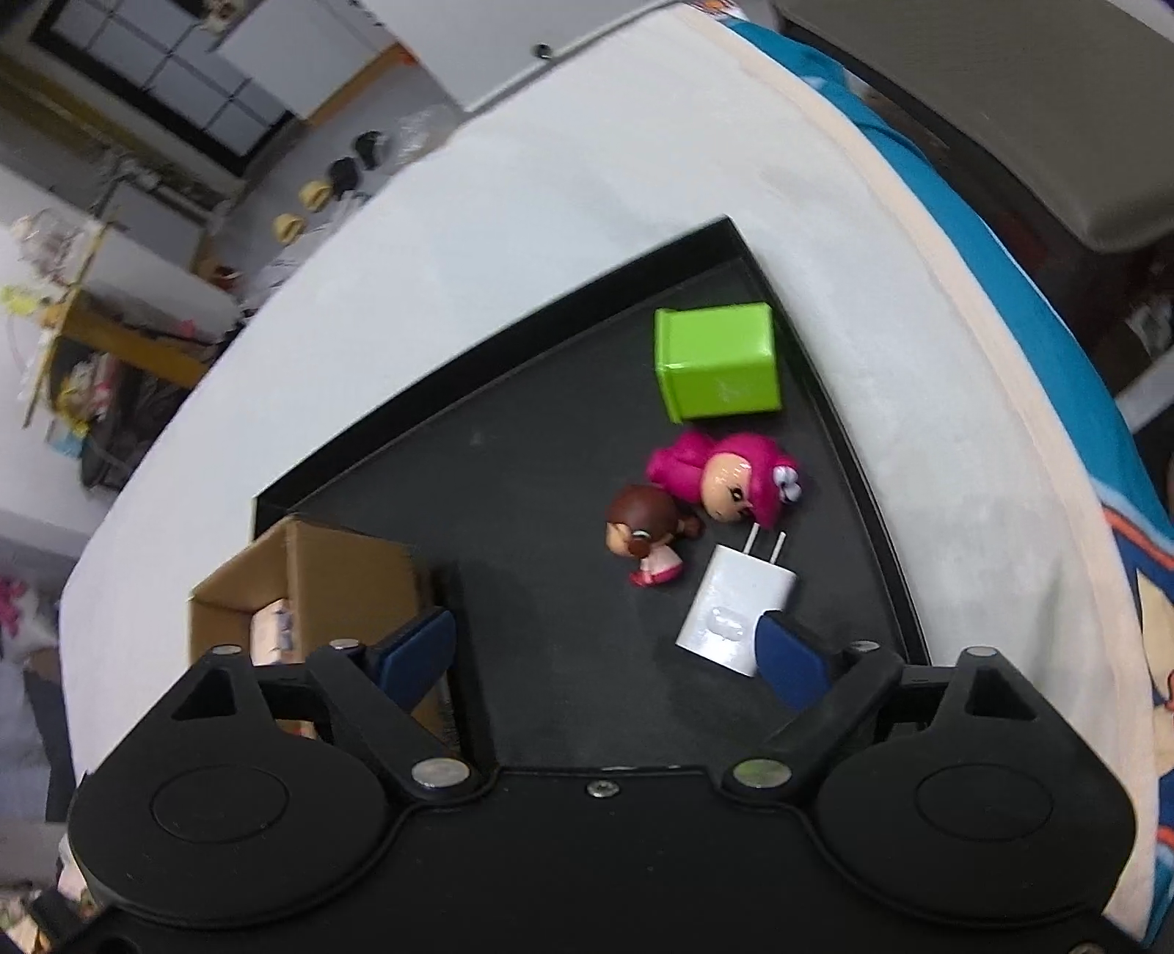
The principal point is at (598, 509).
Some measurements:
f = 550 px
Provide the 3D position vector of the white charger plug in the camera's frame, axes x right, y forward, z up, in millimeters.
[54, 210, -40]

